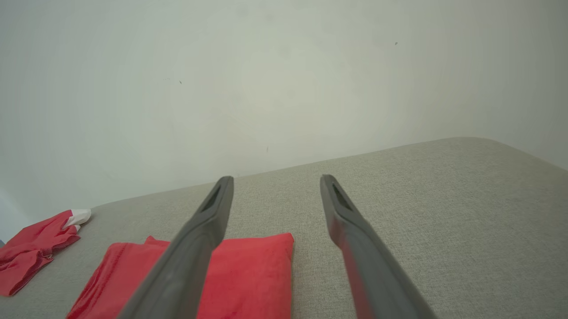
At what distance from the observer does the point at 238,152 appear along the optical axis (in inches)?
26.25

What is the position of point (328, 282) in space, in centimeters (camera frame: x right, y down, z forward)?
(4.4, 10.6, 21.6)

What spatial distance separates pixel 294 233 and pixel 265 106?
423mm

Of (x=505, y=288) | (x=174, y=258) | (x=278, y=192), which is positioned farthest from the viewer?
(x=278, y=192)

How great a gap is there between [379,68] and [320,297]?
1.794 feet

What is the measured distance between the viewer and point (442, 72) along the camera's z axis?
0.526m

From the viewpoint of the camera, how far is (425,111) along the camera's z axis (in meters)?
0.567

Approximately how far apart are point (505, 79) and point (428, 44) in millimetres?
220

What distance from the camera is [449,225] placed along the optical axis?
23.9cm

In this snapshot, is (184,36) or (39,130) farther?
(39,130)

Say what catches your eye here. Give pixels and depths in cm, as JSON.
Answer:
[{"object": "garment", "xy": [253, 270], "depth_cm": 20.9}]

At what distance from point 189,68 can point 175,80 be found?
0.055 metres

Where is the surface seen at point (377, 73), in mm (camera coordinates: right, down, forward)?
(235, -259, 542)

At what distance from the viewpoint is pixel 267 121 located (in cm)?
61.9

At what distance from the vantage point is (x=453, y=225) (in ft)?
0.781

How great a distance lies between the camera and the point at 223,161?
0.683 metres

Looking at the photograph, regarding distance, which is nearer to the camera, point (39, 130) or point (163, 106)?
point (163, 106)

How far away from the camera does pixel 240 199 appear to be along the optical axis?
39.3 cm
